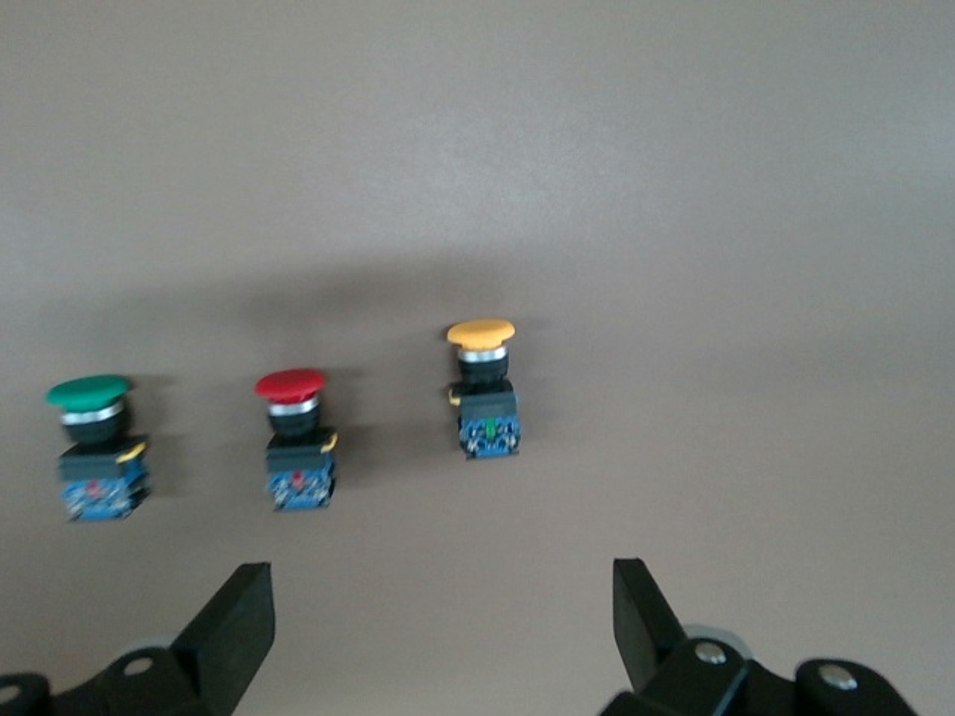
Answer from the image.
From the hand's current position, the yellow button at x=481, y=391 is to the right.
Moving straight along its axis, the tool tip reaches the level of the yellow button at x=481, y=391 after 18.1 centimeters.
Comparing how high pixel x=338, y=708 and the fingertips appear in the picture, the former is lower.
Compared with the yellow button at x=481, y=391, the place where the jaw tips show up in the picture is lower.
